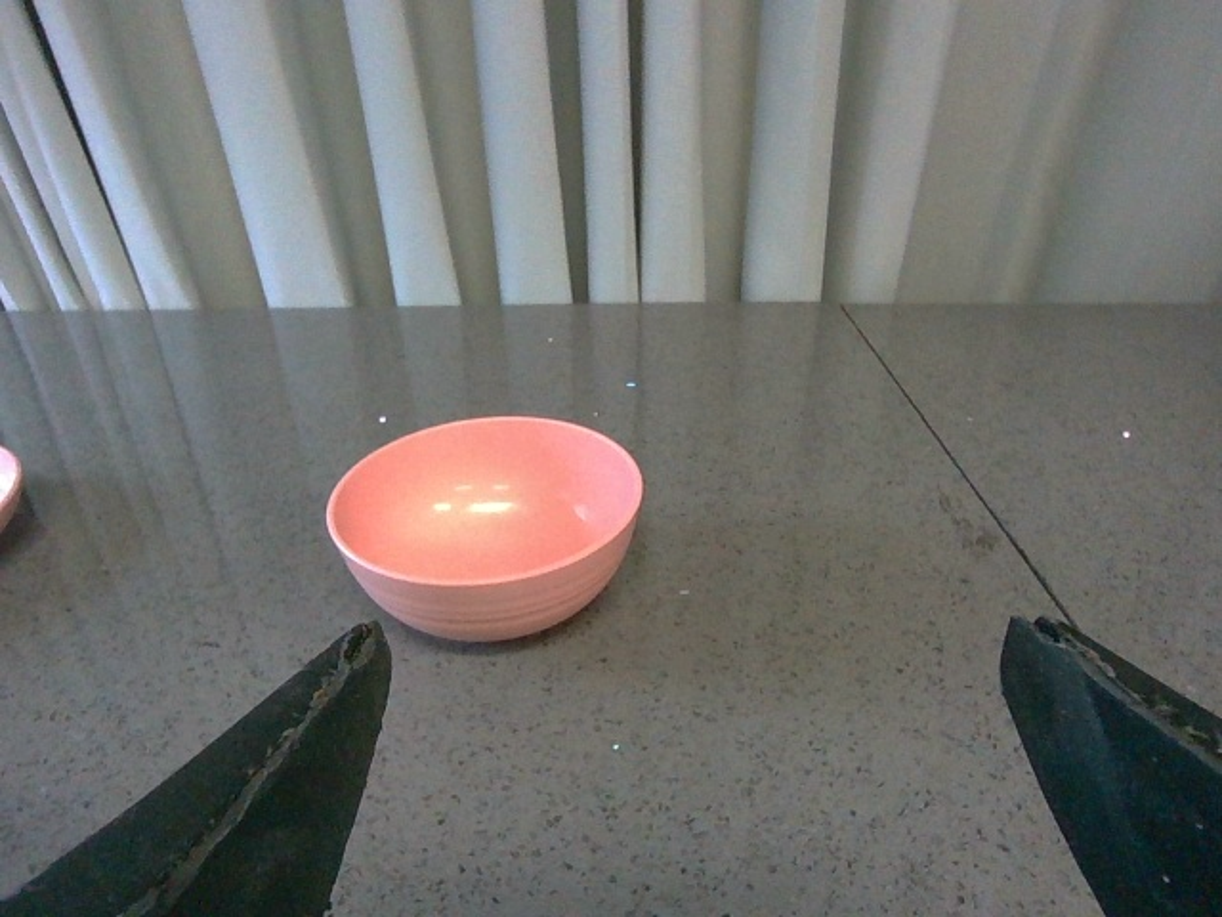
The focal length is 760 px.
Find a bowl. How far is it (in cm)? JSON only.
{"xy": [485, 528], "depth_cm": 38.9}
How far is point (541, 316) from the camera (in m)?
0.676
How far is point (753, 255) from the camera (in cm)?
69.9
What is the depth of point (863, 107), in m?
0.629
